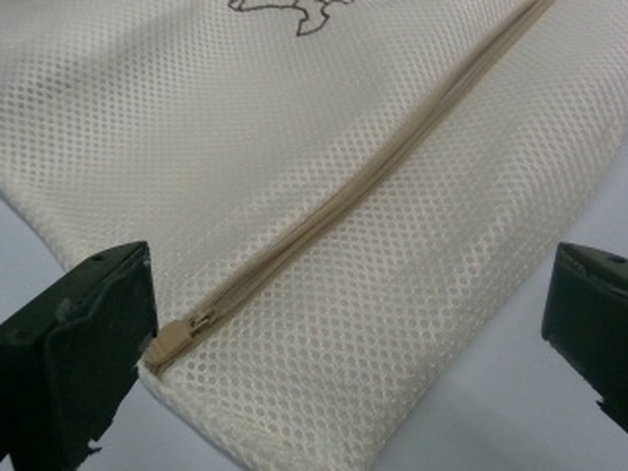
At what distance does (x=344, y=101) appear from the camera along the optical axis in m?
0.207

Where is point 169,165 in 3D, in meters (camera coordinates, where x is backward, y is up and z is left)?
(-0.201, 0.033, 0.068)

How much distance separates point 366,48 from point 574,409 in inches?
7.25

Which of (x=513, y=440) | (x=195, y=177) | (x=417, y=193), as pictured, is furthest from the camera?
(x=195, y=177)

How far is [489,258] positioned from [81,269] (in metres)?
0.128

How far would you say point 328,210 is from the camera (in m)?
0.174

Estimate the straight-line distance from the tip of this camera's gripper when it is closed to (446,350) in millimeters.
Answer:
54

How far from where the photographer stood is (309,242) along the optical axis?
0.166 meters

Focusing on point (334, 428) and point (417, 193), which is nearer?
point (334, 428)

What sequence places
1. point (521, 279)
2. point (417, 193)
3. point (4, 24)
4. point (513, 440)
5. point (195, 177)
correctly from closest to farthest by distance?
point (513, 440) → point (521, 279) → point (417, 193) → point (195, 177) → point (4, 24)

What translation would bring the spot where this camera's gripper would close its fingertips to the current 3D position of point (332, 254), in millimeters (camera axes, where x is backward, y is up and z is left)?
(-50, -1, 1)

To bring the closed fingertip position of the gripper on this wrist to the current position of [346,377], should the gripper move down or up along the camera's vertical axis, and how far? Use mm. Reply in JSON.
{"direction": "down", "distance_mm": 39}

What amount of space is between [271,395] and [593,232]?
5.32 inches

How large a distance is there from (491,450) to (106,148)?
207mm

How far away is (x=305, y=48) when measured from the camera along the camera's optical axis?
23.1 cm

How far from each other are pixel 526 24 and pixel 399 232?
148 mm

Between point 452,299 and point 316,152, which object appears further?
point 316,152

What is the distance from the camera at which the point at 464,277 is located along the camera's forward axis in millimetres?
149

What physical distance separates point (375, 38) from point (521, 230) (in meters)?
0.129

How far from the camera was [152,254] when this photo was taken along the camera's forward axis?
0.175 m

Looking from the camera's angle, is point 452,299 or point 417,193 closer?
point 452,299

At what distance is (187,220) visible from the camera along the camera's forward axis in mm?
181

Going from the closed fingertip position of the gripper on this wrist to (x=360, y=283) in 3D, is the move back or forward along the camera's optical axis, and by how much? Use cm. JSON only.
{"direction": "forward", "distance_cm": 4.3}

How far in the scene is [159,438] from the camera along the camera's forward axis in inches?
5.50

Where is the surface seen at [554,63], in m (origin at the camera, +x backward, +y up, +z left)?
(-0.203, 0.082, -0.115)

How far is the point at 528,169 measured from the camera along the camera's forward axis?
0.170m

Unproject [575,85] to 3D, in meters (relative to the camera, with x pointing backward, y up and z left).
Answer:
(-0.192, 0.068, -0.119)
